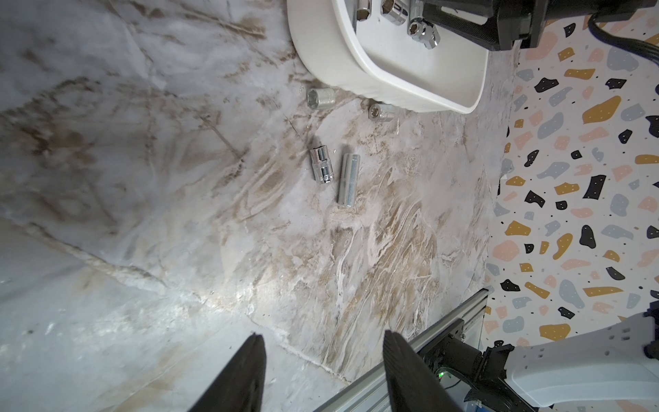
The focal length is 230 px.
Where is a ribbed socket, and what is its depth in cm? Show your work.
Pixel: (321, 164)
Opposite edges: (318, 147), (325, 182)
Span in pixels = √((325 - 318)² + (182 - 147)²) = 36 px
Physical span ≈ 2.9 cm
Distance from the camera = focal length × physical span / span in pixels = 230 × 2.9 / 36 = 18.5 cm
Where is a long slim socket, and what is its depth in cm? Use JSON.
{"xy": [349, 179], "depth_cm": 22.0}
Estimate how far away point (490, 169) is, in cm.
53.3
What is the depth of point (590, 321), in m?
0.530
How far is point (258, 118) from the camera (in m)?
0.170
